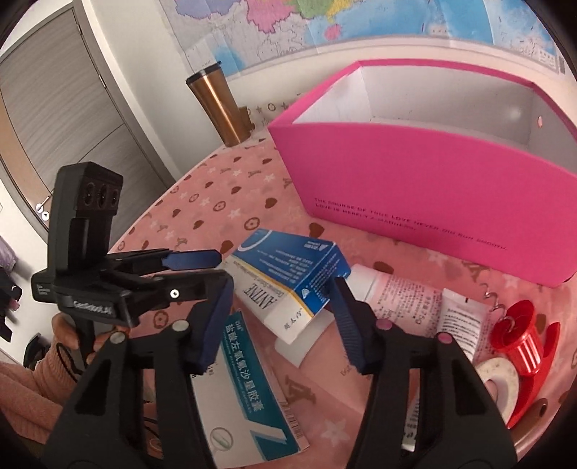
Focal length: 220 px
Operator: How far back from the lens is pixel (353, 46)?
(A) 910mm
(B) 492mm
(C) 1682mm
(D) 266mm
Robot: (D)
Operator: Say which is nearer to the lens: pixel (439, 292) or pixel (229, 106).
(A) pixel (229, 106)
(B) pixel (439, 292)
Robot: (B)
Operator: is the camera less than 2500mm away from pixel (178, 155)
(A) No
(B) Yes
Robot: (B)
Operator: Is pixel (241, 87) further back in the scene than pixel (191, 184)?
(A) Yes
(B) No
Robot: (A)
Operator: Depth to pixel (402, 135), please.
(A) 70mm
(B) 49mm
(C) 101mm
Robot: (C)
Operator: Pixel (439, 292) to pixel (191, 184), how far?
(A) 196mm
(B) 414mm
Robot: (B)
